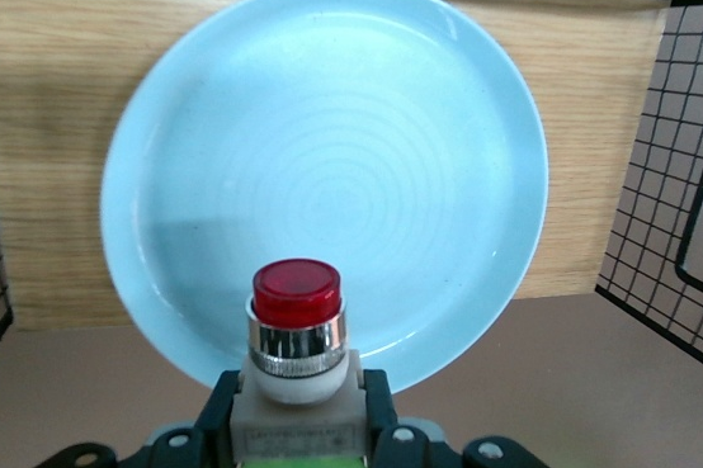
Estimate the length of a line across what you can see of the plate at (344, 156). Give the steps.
Actual size ≈ 19.5 cm
Edges: (103, 175), (548, 190)
Size in pixels = √((548 - 103)² + (190 - 175)²) = 445 px
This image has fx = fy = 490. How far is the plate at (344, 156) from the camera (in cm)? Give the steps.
Distance = focal length × actual size / size in pixels = 490 × 19.5 / 445 = 21.5 cm
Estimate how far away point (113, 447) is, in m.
0.42
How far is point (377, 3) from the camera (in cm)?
18.8
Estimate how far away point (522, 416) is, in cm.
56.1
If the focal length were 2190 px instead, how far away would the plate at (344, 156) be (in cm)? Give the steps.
Distance = focal length × actual size / size in pixels = 2190 × 19.5 / 445 = 96.0 cm
